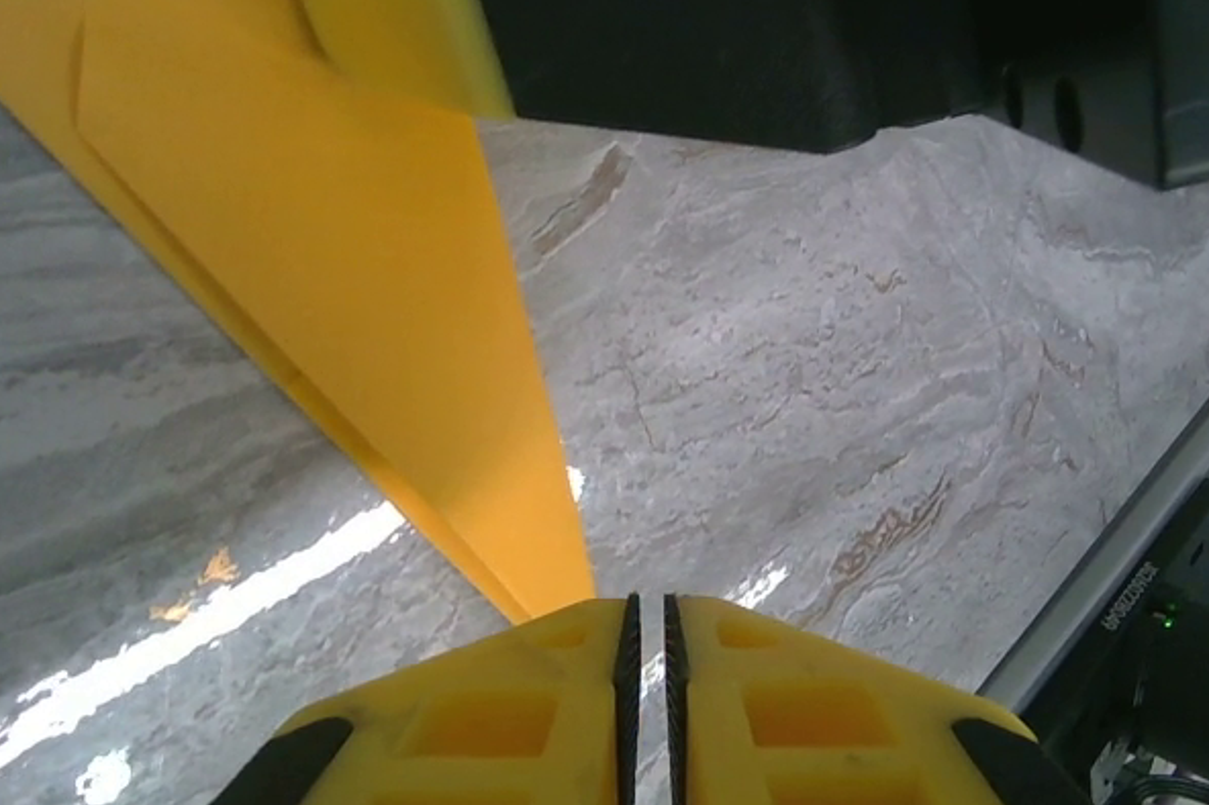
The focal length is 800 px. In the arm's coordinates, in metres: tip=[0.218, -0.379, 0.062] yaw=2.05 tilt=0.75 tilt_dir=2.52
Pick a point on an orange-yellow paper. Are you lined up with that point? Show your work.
Orange-yellow paper: at (319, 205)
Where the gripper would land if lowered straight down: (463, 523)
Gap right in the image ≈ -0.021 m
Gap up in the image ≈ 0.050 m
Image right, in the arm's axes = (cos(yaw), sin(yaw)) = (cos(2.05), sin(2.05)) = (-0.461, 0.887)
Image up, in the arm's axes = (-sin(yaw), cos(yaw)) = (-0.887, -0.461)
Move = gap right · image right + gap up · image up = -0.021 · (-0.461, 0.887) + 0.050 · (-0.887, -0.461) = (-0.035, -0.042) m
Goal = tip + move = (0.218, -0.379) + (-0.035, -0.042) = (0.183, -0.421) m
Length of the move = √((-0.035)² + (-0.042)²) = 0.055 m
Lined up (within 0.02 m)? 0.055 ≥ 0.02, so no
